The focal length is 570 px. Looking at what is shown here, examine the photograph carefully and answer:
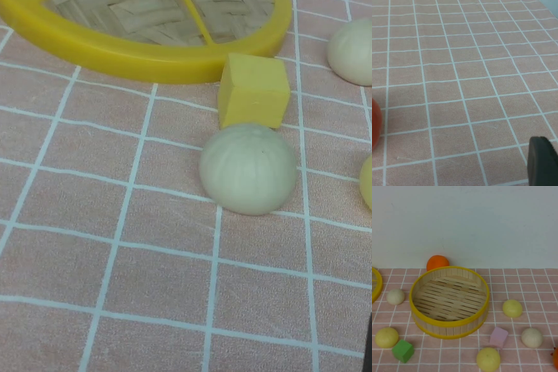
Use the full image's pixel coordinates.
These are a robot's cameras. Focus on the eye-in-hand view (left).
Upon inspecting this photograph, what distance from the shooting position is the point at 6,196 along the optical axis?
288 mm

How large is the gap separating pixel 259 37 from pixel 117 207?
17.6 cm

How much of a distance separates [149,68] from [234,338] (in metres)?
0.19

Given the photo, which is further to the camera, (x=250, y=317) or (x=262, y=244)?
(x=262, y=244)

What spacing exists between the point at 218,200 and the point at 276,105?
7.6cm

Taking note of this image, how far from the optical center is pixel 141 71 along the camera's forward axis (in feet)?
1.21

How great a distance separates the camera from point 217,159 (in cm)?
29.9

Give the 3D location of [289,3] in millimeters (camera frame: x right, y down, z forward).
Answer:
(79, -140, 445)

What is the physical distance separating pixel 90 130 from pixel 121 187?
1.85 inches

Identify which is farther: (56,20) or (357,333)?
(56,20)

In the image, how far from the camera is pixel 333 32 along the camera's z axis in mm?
474

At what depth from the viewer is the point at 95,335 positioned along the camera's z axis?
0.796ft

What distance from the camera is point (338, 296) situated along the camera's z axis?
28.2 centimetres

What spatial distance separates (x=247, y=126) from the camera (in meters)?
0.30

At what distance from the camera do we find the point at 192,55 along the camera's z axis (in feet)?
1.23

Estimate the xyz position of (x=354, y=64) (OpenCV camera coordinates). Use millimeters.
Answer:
(122, -88, 413)

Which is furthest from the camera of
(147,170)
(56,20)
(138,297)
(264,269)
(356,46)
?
(356,46)
